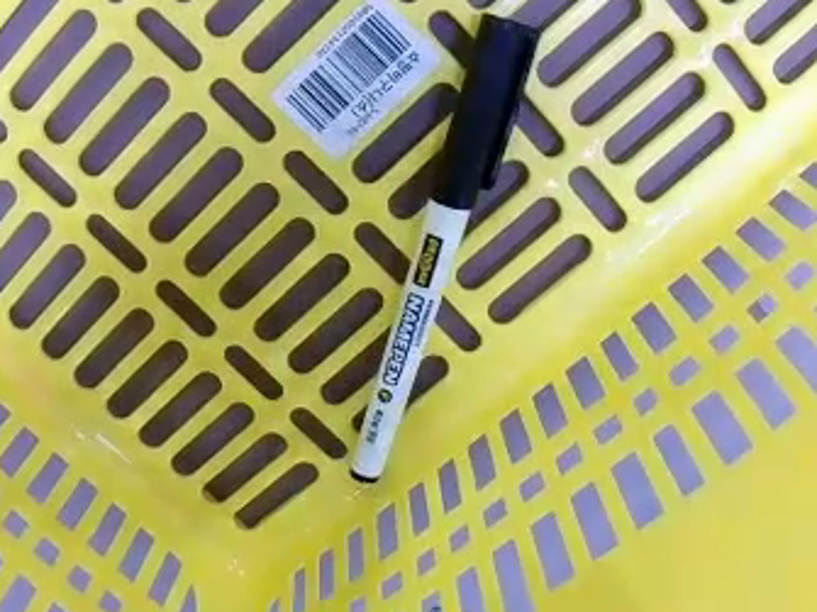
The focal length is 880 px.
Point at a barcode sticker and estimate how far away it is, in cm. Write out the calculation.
Location: (369, 64)
Opposite edges: (325, 43), (391, 109)
Span in pixels = sqrt((391 - 325)**2 + (109 - 43)**2) = 93 px
Actual span ~ 2.4 cm
Depth = focal length * actual span / span in pixels = 880 * 2.4 / 93 = 22.7 cm
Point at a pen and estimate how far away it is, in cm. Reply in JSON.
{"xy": [506, 45], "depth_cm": 19.7}
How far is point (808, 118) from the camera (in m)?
0.20
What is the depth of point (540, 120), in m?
0.22
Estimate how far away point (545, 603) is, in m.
0.18
